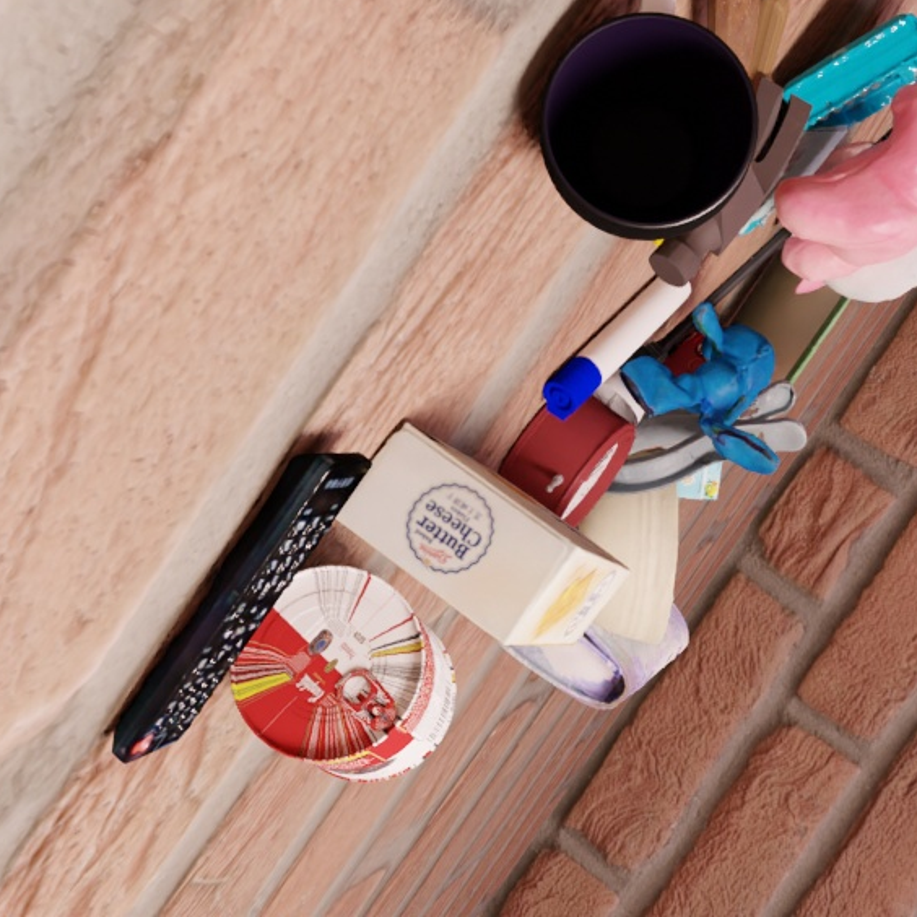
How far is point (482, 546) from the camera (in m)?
0.74
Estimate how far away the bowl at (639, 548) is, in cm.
113.2
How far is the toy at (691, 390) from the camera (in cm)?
98.5
